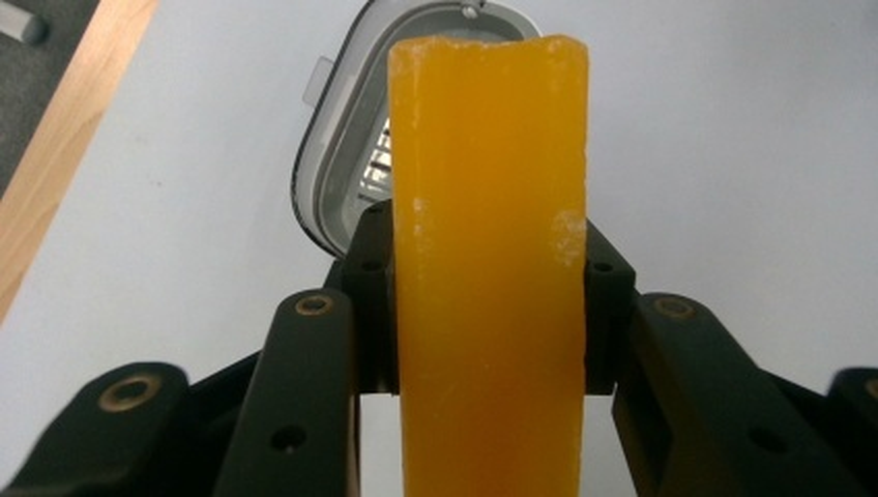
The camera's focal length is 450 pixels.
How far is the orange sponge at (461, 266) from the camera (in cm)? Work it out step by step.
Physical size ≈ 3.2 cm
Endpoints: (396, 266), (584, 266)
Size in pixels = 584 − 396 = 188 px
Depth = focal length × physical size ÷ size in pixels = 450 × 3.2 ÷ 188 = 7.7 cm
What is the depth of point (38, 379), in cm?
25.3
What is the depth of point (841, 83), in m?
0.212
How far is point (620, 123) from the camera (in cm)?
22.4
